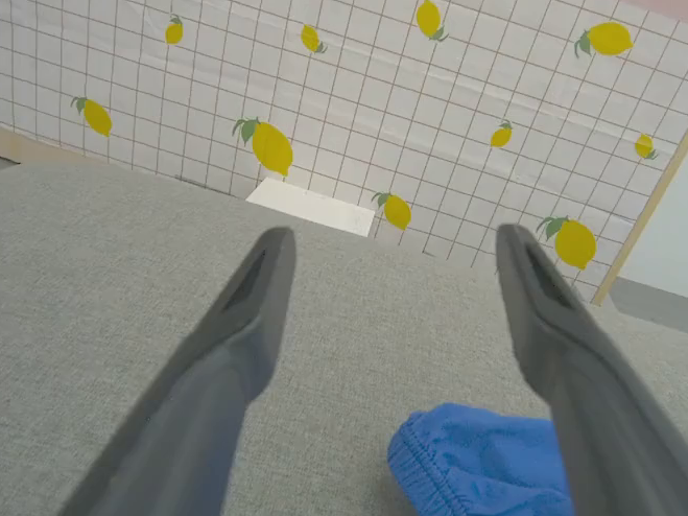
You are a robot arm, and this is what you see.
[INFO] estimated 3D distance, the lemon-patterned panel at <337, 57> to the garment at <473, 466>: 73.8 centimeters
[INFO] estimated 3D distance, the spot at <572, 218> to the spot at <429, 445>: 78.5 centimeters
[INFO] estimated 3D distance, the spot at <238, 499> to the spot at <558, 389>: 18.6 centimeters
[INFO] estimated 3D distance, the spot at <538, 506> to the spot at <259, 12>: 81.3 centimeters
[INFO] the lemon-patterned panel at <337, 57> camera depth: 82.3 centimeters
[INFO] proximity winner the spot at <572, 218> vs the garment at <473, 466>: the garment at <473, 466>
